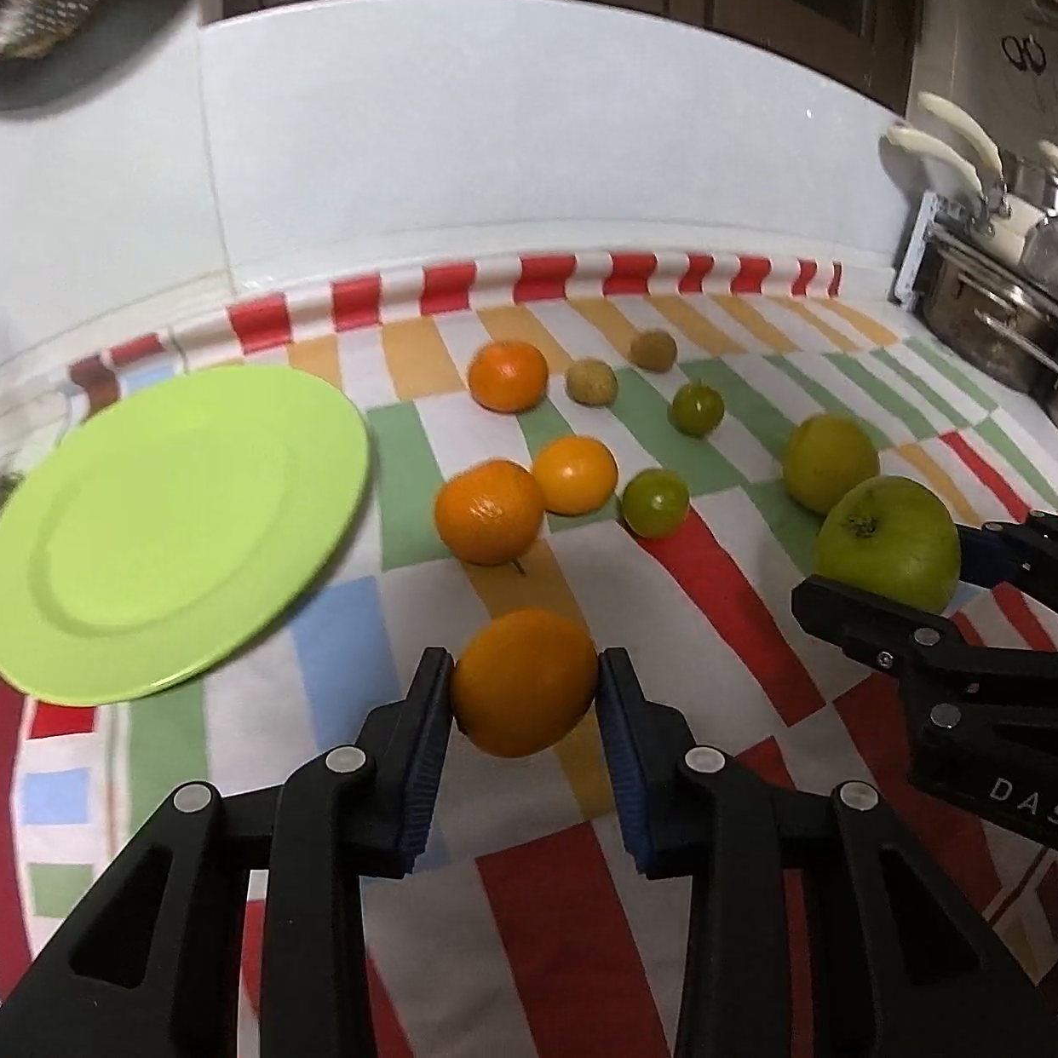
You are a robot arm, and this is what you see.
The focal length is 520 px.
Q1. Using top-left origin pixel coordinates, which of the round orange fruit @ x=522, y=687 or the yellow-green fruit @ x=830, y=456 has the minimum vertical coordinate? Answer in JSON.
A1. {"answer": "the yellow-green fruit"}

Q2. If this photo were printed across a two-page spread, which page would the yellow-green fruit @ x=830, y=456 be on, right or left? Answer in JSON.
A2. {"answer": "right"}

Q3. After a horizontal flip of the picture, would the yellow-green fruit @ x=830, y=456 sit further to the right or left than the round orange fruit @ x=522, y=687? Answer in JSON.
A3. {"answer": "left"}

